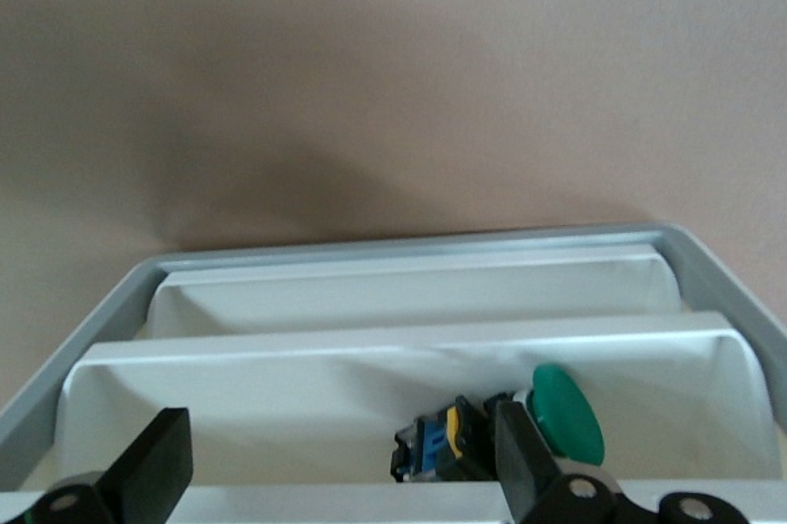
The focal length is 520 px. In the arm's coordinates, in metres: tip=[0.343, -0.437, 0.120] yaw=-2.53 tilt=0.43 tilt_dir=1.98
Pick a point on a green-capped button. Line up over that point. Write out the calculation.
Green-capped button: at (559, 408)
Going straight down, the gripper lands at: (381, 219)
Offset right in the picture ≈ 0.072 m
Offset up in the picture ≈ -0.016 m
Picture right, in the arm's axes = (cos(yaw), sin(yaw)) = (cos(-2.53), sin(-2.53)) = (-0.819, -0.574)
Picture up, in the arm's axes = (-sin(yaw), cos(yaw)) = (0.574, -0.819)
Move = offset right * picture right + offset up * picture up = 0.072 * (-0.819, -0.574) + (-0.016) * (0.574, -0.819) = (-0.068, -0.028) m
New position = tip + move = (0.343, -0.437) + (-0.068, -0.028) = (0.275, -0.465) m
Length of the move = sqrt((-0.068)^2 + (-0.028)^2) = 0.074 m
Lined up to begin with (within 0.02 m)? 0.074 >= 0.02, so no
